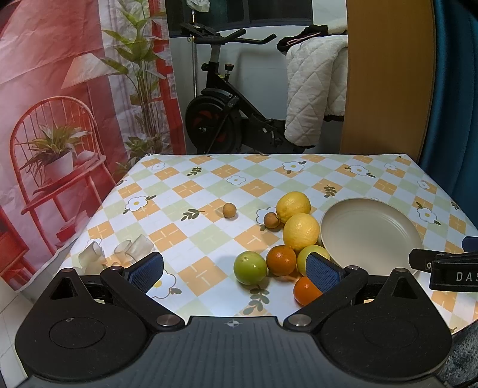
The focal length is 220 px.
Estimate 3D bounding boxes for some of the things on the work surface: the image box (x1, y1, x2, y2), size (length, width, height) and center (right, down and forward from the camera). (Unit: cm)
- green apple: [233, 251, 267, 285]; [4.3, 3.1, 4.5]; [1.6, 10.5, 28.8] cm
- orange fruit: [266, 245, 296, 276]; [3.9, 3.1, 3.8]; [6.0, 9.8, 29.8] cm
- yellow lemon: [283, 213, 320, 252]; [5.4, 4.2, 5.1]; [9.3, 6.7, 32.7] cm

